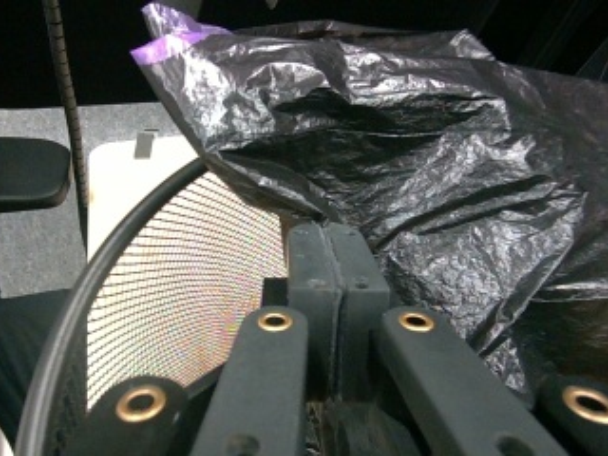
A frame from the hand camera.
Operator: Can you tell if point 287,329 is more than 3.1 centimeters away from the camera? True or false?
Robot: true
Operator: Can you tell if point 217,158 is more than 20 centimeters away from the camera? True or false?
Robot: false
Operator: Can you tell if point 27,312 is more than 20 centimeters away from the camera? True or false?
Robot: true
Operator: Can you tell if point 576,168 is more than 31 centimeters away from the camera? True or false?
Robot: false
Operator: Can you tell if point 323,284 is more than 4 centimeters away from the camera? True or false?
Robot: true
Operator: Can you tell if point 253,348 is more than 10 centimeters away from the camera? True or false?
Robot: false
